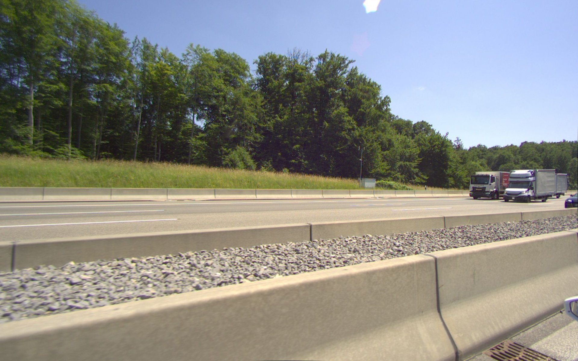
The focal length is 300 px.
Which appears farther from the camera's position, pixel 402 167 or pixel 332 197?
pixel 402 167

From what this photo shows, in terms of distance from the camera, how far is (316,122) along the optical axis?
2462 inches

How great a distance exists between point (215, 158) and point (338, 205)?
48702mm

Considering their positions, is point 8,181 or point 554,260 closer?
point 554,260

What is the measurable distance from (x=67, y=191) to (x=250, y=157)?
1475 inches

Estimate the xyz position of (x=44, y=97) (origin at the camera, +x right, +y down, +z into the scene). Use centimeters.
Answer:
(-3614, -1205, 4342)

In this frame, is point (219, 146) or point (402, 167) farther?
point (402, 167)

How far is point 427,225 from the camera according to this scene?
615 cm

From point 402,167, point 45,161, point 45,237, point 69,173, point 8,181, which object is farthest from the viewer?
point 402,167

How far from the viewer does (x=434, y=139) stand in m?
68.1

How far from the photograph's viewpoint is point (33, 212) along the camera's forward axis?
11.5 meters

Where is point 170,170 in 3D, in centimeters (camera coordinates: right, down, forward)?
(-1126, -113, 2775)

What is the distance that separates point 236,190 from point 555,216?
1995cm

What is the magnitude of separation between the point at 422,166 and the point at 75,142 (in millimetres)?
71135

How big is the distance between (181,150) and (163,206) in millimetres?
52408

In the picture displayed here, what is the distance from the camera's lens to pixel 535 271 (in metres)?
3.75

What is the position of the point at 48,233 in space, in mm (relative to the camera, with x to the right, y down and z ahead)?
(-6128, 1230, 7496)

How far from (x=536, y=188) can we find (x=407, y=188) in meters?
12.5

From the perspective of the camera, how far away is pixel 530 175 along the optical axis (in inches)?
1202

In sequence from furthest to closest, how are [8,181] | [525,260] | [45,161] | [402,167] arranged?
[402,167]
[45,161]
[8,181]
[525,260]

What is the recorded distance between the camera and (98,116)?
59797 millimetres

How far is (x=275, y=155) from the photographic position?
54.2m

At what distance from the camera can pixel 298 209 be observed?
14.9 metres
